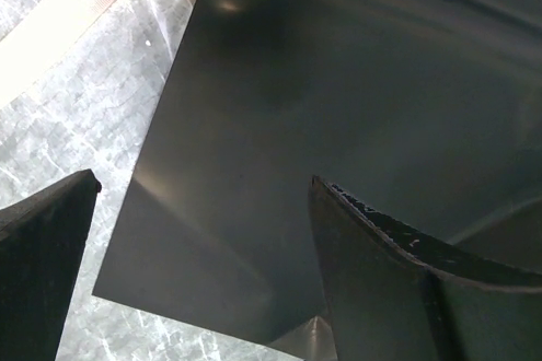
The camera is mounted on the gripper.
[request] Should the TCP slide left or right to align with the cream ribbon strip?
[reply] left
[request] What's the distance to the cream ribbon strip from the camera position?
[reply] 22.4 centimetres
